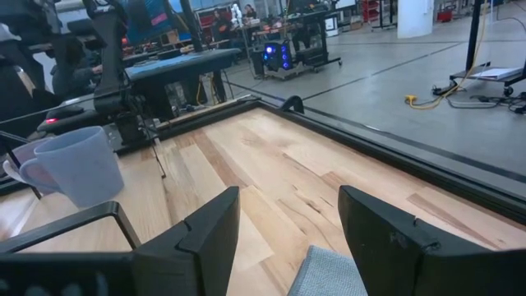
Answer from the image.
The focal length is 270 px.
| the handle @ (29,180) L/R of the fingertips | left |
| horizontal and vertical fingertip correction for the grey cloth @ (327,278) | 1.9 inches right; 5.7 inches down |
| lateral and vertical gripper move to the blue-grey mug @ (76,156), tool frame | 10.4 inches left; 3.1 inches down |
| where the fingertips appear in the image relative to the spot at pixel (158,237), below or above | above |
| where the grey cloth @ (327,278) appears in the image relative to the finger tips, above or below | below |
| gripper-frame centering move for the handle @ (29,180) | 13.3 inches left; 4.5 inches down |
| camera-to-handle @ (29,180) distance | 14.6 inches |
